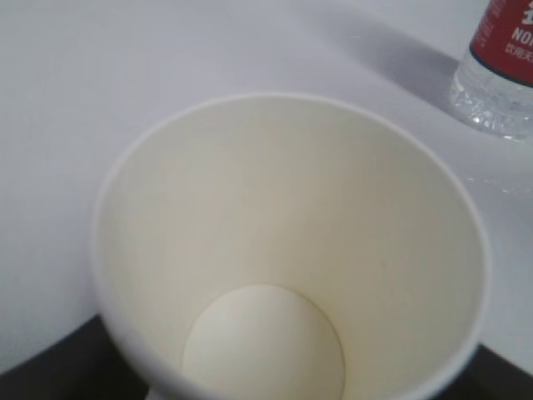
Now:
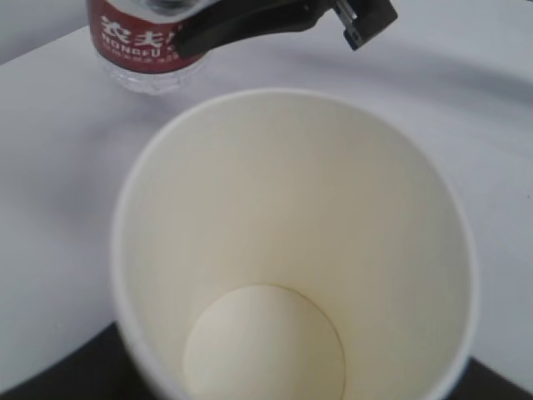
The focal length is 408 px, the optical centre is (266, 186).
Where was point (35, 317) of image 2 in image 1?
[189, 65]
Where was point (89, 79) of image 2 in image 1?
out of view
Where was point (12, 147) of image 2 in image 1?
out of view
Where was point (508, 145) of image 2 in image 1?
out of view
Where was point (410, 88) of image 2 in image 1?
out of view
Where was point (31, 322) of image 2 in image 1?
[186, 67]
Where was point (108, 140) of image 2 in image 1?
out of view
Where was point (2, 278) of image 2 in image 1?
[171, 42]
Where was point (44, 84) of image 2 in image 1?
out of view
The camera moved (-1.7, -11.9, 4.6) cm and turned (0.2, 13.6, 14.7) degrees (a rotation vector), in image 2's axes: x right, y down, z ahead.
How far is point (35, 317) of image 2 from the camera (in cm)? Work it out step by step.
Same point in image 1: (189, 65)
Lens distortion: small
With the camera's turn undone = (189, 65) rotated by (-0.2, -13.6, -14.7) degrees = (51, 95)
Disparity in y = 95 − 317 = -222 px
Pixels from centre = 95 − 186 = -91 px
Depth = (focal length × move down − pixels from centre × move ahead) ÷ disparity = (408 × (-11.9) − (-91) × 4.6) ÷ (-222) = (-4855.2 − (-418.6)) ÷ (-222) = -4436.6 ÷ (-222) = 20.0 cm
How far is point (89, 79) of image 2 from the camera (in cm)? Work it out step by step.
Same point in image 1: out of view, so can't triangulate
Depth by eye ≈ 35.4 cm
